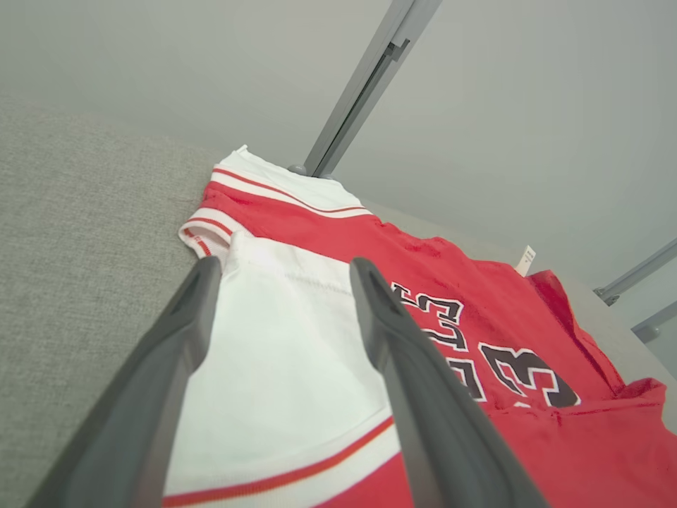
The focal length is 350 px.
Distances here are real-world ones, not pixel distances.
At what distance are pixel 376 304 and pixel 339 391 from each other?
101mm

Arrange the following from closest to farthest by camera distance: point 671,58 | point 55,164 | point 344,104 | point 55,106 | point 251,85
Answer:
point 55,164, point 55,106, point 251,85, point 344,104, point 671,58

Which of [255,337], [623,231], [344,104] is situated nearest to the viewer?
[255,337]

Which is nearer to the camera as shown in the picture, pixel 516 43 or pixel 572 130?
pixel 516 43

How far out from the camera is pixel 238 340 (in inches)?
6.47

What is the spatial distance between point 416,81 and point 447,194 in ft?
0.892

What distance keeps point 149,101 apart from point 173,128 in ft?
0.178

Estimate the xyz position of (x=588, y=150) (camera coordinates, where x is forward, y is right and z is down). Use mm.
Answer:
(775, 525, -219)

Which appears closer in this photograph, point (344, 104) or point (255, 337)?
point (255, 337)

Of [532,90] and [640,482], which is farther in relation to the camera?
[532,90]

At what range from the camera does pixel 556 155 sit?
0.767 meters

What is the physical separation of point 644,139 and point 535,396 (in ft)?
2.663

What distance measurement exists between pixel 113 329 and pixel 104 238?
5.8cm

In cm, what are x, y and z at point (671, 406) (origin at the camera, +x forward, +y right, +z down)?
(41.0, 36.5, 16.7)

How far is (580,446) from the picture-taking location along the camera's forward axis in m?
0.241

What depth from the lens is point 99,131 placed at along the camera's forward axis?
243mm

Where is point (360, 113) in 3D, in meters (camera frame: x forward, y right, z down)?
(0.611, 0.039, -0.249)

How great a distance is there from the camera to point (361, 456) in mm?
155

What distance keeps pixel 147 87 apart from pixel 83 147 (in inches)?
13.51

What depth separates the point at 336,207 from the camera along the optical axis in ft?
1.045

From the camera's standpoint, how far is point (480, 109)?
650 mm

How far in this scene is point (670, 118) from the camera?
2.484 feet

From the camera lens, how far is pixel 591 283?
45.83 inches
